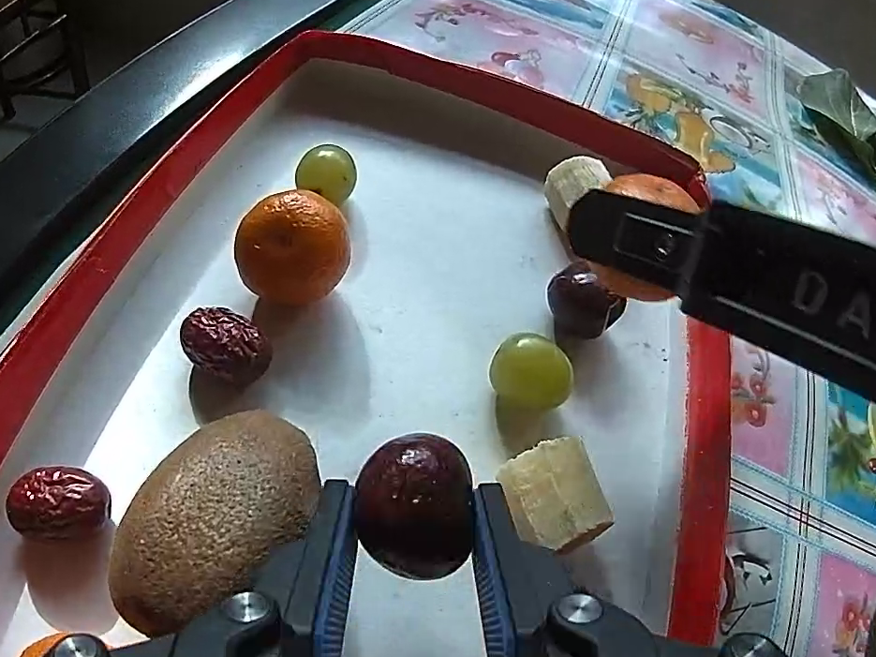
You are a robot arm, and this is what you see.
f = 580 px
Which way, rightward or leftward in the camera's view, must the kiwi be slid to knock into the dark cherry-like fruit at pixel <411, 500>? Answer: rightward
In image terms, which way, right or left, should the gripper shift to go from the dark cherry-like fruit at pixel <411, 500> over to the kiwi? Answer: left
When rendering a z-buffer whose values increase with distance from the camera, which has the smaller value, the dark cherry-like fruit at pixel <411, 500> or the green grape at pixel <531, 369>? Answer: the dark cherry-like fruit
